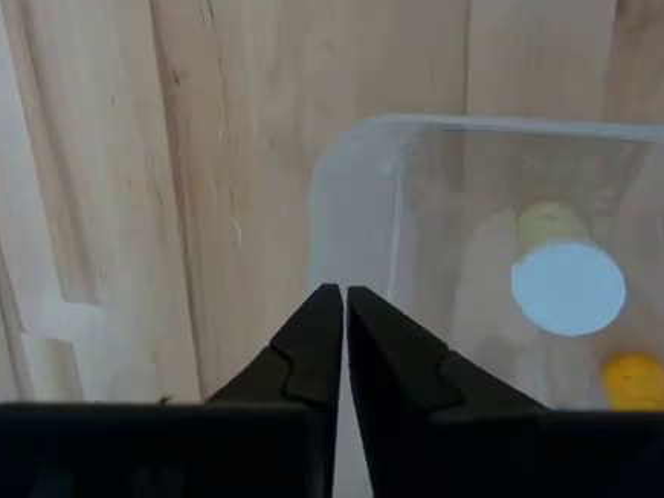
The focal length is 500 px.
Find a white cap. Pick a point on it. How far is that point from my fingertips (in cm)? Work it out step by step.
Where the fingertips would meet: pixel (351, 314), depth ≈ 11.0 cm
White cap: pixel (568, 278), depth ≈ 13.4 cm
Ahead = object depth − fingertip depth = 13.4 − 11.0 = 2.4 cm
Right of the fingertips ≈ 6.2 cm
Down from the fingertips ≈ -0.5 cm
Total distance = √(ahead² + right² + down²) = √(2.4² + 6.2² + (-0.5)²) = 6.7 cm
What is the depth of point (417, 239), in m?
0.21
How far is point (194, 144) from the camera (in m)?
0.24
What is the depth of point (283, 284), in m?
0.24
